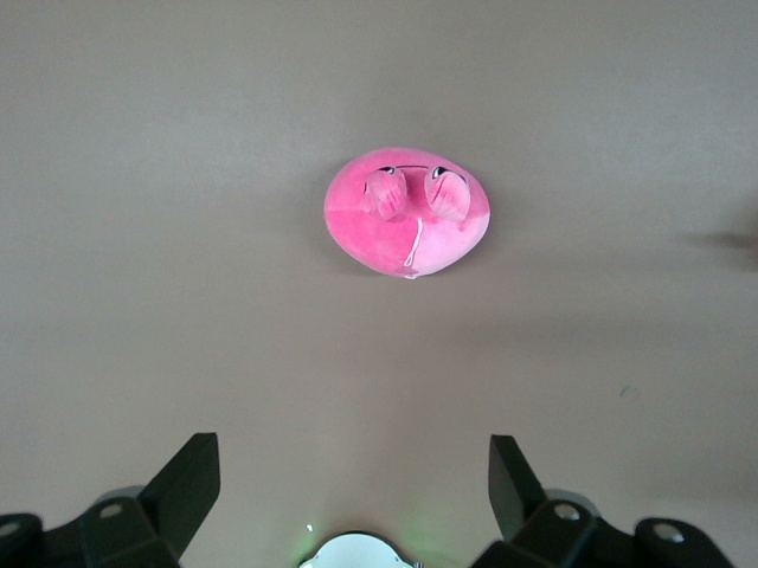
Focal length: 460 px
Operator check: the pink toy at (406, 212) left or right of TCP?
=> right
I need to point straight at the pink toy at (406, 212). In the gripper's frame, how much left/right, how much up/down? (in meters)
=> 0.034 right, then 0.113 up
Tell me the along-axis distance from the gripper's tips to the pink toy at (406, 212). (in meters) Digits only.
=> 0.319
